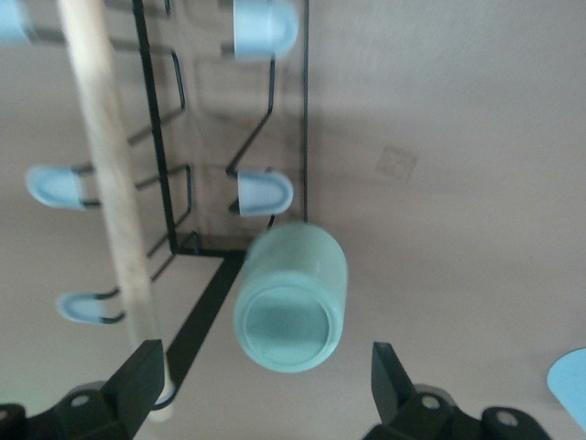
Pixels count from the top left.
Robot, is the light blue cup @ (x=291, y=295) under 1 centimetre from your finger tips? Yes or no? no
